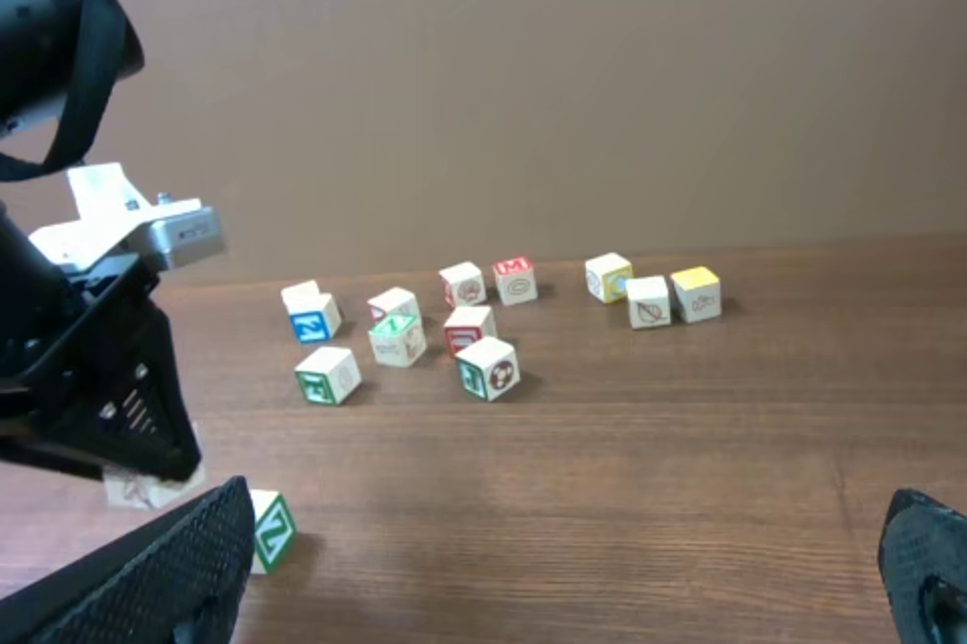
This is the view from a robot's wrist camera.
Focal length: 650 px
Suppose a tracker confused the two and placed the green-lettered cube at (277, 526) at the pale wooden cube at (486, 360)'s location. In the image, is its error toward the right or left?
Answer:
Right.
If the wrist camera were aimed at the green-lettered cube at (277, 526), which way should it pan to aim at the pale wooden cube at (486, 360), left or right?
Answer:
Right.
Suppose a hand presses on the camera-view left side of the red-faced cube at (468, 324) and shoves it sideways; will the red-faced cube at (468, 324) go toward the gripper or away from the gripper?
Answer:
Toward the gripper.
